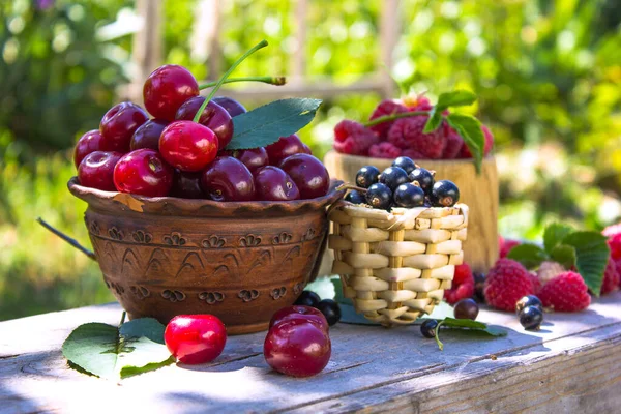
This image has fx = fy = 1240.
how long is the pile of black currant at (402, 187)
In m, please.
0.042m
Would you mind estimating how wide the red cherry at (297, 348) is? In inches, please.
1.0in
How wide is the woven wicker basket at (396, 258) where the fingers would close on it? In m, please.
0.053m
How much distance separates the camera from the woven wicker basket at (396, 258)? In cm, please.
50.3cm
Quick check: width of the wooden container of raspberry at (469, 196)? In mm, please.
83mm
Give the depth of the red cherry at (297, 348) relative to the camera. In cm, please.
44.8cm
